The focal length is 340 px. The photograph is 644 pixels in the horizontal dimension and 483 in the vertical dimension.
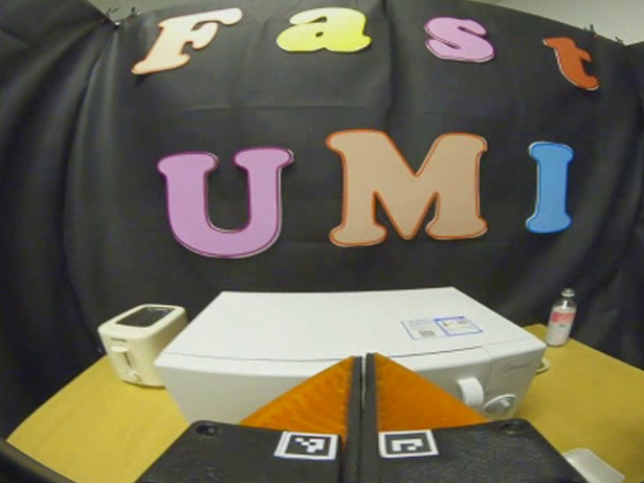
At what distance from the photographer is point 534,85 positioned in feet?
2.06

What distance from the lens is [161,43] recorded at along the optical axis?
2.117ft

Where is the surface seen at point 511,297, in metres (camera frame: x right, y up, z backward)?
(0.456, -0.159, -0.706)

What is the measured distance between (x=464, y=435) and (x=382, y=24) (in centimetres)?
91.5

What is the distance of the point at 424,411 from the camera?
9.2cm

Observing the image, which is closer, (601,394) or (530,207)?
(601,394)

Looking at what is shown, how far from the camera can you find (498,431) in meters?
0.07

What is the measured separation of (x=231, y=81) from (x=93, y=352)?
2.882 ft

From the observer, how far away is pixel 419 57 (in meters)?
0.67

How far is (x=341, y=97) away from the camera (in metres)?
0.69

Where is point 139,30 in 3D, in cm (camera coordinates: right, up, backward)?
(-51.5, 62.4, -62.2)

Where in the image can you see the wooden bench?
(629, 413)

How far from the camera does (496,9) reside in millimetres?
623

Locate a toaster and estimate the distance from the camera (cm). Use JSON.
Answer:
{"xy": [140, 342], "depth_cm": 51.0}

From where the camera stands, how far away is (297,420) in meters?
0.09

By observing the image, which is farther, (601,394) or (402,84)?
(402,84)

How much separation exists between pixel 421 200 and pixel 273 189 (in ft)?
1.07

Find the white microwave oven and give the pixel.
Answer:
(357, 345)

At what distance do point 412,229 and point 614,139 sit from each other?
0.63 meters
